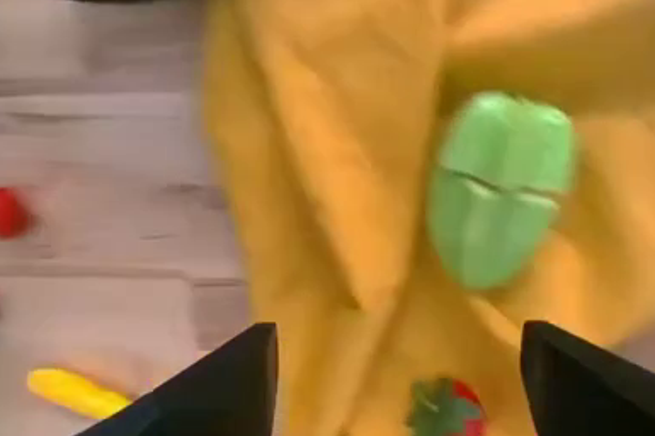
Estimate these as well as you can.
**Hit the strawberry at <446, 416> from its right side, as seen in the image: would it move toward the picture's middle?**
Yes.

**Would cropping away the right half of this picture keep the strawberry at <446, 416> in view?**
No.

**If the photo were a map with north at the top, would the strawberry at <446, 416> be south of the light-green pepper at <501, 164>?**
Yes.

